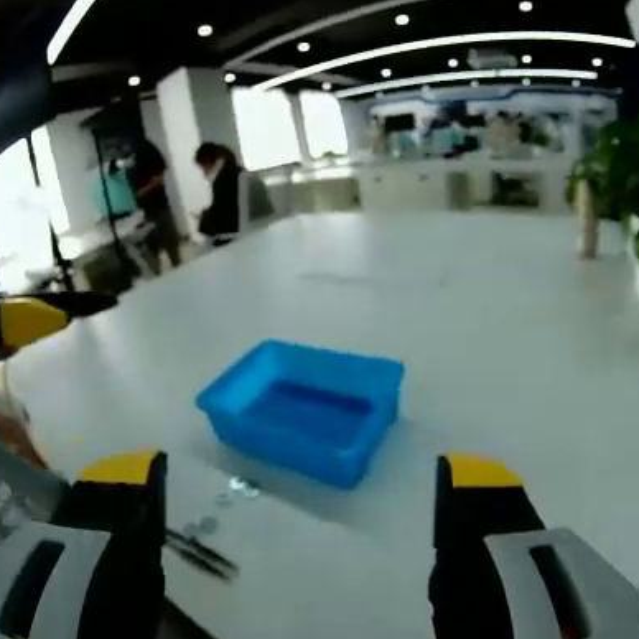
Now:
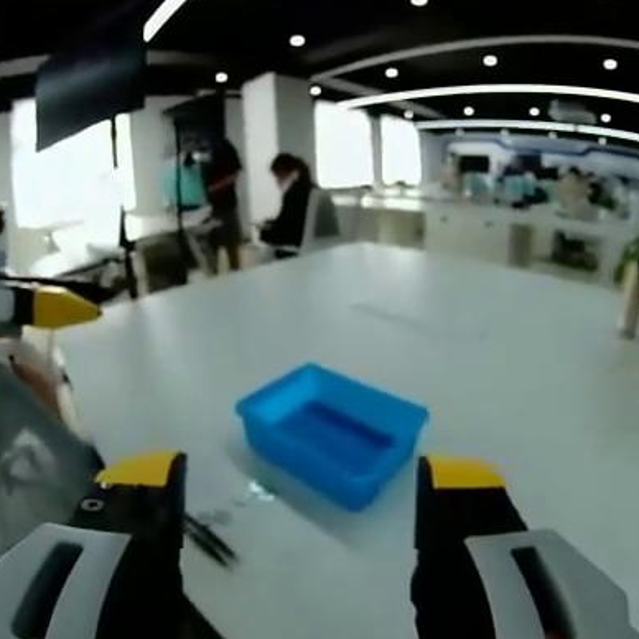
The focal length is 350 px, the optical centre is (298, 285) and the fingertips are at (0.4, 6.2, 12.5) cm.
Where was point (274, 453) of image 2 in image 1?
[248, 443]
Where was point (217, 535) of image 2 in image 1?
[207, 545]
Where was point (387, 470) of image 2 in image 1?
[373, 437]
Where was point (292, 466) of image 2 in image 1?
[270, 454]
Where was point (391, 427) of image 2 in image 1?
[366, 390]
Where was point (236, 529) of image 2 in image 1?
[225, 534]
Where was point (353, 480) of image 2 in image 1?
[338, 455]
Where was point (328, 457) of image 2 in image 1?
[306, 435]
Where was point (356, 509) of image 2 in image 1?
[348, 487]
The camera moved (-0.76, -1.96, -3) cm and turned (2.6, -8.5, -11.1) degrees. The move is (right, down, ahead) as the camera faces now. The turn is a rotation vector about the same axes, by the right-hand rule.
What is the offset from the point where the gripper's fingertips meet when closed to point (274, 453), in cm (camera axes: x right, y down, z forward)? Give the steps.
Match in image 1: (248, 443)
Lens distortion: too large to triangulate
Estimated depth ≈ 32.9 cm
Right of the camera ≈ -2.5 cm
Down from the camera ≈ 17.2 cm
From the fingertips = (right, down, depth) − fingertips = (-2.5, 17.2, 32.9) − (0.4, 6.2, 12.5) = (-2.9, 11.0, 20.4) cm
If I closed now, would that point be between the fingertips? no
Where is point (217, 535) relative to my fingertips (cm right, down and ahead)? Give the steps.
Match in image 1: (207, 545)
Lens distortion: too large to triangulate
Estimated depth ≈ 24.1 cm
Right of the camera ≈ -7.0 cm
Down from the camera ≈ 21.7 cm
From the fingertips = (right, down, depth) − fingertips = (-7.0, 21.7, 24.1) − (0.4, 6.2, 12.5) = (-7.4, 15.5, 11.6) cm
If I closed now, would that point be between the fingertips? no
